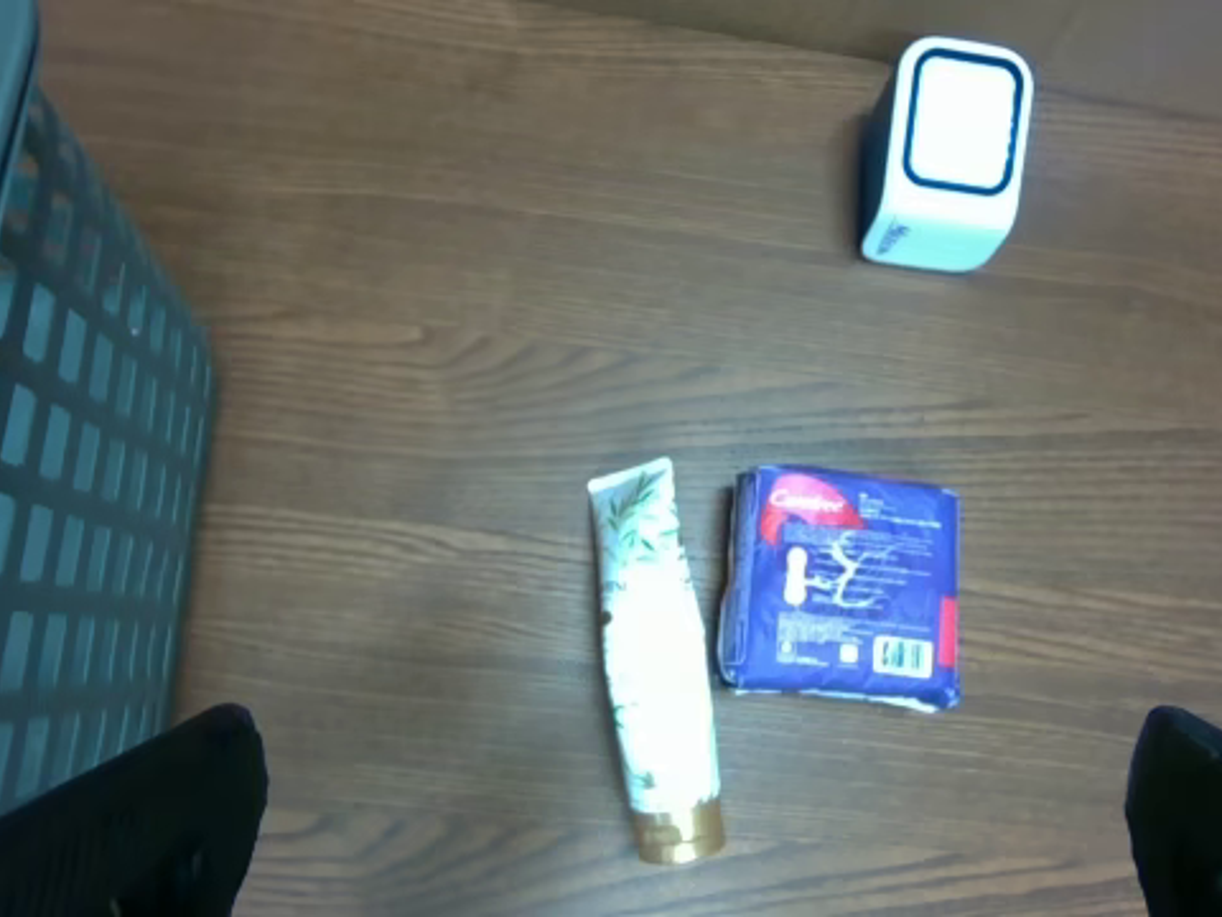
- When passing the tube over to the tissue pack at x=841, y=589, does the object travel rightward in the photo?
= yes
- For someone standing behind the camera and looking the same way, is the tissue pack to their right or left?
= right
